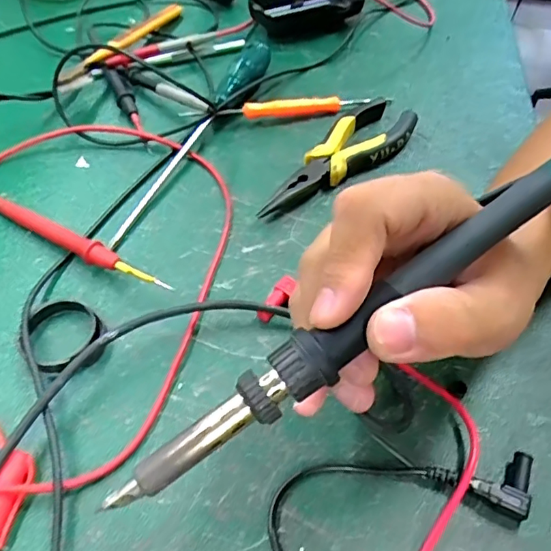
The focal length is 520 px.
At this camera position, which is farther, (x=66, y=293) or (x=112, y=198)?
(x=112, y=198)

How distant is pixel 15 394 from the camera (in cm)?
26.6

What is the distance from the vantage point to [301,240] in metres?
0.336

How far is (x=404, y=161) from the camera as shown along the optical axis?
15.19 inches

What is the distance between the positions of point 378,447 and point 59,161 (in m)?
0.291

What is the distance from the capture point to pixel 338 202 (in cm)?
17.5

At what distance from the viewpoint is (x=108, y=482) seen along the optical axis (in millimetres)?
241

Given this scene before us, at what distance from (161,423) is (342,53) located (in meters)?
0.378

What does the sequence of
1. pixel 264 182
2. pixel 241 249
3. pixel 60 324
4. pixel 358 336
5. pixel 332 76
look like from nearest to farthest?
pixel 358 336, pixel 60 324, pixel 241 249, pixel 264 182, pixel 332 76

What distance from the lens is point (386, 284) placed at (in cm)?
18.3

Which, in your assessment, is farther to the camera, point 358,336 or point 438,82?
point 438,82

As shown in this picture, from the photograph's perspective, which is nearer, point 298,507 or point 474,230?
point 474,230

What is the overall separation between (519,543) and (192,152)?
30.9 cm

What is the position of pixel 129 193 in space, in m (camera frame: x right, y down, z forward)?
(-0.101, -0.057, 0.357)

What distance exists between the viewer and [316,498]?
9.37 inches

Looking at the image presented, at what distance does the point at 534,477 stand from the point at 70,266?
27.7cm

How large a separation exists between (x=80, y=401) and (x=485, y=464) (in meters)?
0.203

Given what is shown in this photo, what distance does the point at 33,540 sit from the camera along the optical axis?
22.5 cm

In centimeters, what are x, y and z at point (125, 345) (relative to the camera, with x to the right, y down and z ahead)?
(-8.3, 3.8, 28.4)

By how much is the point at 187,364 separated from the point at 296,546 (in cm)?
10.4

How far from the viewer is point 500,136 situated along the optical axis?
1.329ft

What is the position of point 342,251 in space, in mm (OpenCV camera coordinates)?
(23, -8, 174)

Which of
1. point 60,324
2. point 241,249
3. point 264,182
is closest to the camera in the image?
point 60,324
